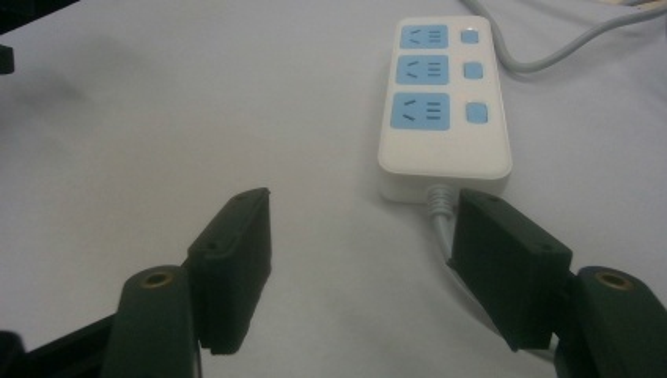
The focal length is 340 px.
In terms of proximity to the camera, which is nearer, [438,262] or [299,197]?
[438,262]

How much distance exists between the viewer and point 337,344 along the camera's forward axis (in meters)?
0.162

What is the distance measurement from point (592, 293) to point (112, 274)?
22.6cm

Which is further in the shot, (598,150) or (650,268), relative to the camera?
(598,150)

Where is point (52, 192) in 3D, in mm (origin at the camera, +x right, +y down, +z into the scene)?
(-203, 3, 245)

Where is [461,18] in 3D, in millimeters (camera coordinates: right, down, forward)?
(101, -134, 266)

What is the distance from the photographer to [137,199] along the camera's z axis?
23.2 centimetres

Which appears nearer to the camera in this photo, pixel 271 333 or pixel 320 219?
pixel 271 333

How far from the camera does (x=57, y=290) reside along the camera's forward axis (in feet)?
0.647

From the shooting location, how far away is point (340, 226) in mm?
200

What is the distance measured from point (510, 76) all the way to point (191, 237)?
256mm

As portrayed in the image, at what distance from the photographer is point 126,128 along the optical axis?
0.918 ft

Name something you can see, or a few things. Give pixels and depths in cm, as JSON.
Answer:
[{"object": "power strip", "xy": [442, 106], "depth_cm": 20.8}]

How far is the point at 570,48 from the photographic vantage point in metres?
0.244

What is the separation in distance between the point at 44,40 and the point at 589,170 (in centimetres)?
54.9

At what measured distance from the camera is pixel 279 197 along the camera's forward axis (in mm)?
219

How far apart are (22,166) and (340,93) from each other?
0.257 metres

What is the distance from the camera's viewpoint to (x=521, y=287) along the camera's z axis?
0.071 meters
